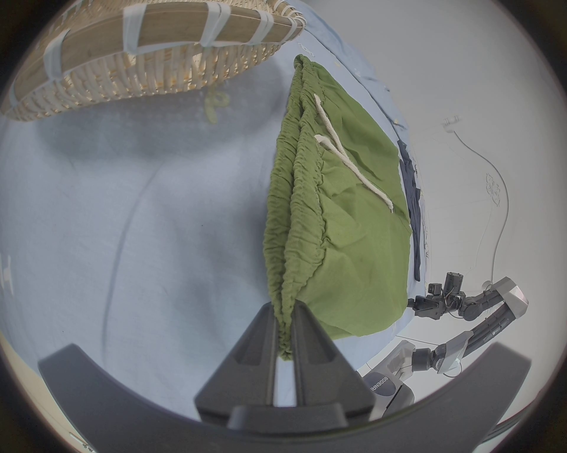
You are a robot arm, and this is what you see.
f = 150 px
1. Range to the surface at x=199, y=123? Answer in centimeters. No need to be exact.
9 cm
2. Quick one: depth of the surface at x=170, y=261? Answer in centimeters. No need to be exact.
7 cm
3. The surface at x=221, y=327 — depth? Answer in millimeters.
84 mm
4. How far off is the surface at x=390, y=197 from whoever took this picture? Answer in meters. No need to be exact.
0.25 m
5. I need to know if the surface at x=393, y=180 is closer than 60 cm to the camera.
yes
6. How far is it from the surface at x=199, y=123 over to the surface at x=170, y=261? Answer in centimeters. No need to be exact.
10 cm
